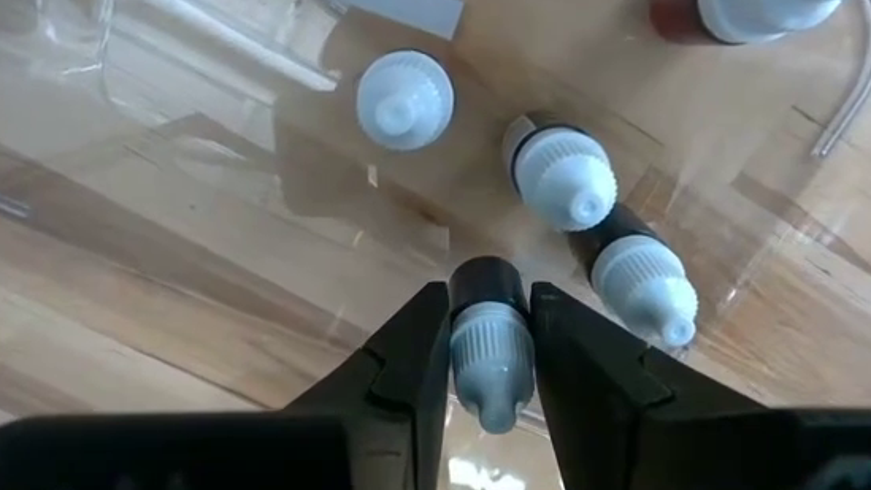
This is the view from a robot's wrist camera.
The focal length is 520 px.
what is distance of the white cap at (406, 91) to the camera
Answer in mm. ~86 millimeters
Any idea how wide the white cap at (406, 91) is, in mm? ~17 millimeters
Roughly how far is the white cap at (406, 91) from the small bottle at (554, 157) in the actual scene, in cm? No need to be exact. ~3 centimeters
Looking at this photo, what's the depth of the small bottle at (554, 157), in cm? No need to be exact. ~9 centimeters
